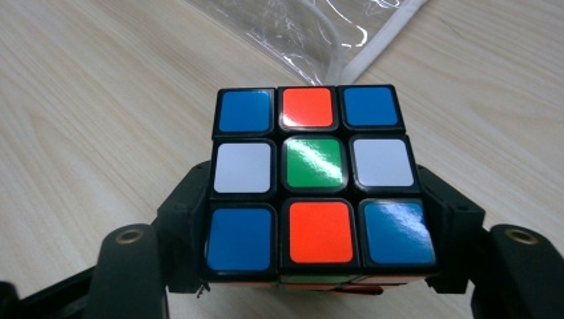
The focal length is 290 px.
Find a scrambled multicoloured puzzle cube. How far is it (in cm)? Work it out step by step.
Position in the image: (315, 215)
Opposite edges: (209, 189), (419, 189)
Span in the image = 419 - 209 = 210 px
True span ≈ 5.0 cm
Depth = focal length · true span / span in the image = 290 · 5.0 / 210 = 6.9 cm
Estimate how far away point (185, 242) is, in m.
0.063
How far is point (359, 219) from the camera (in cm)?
6.4
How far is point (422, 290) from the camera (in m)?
0.126
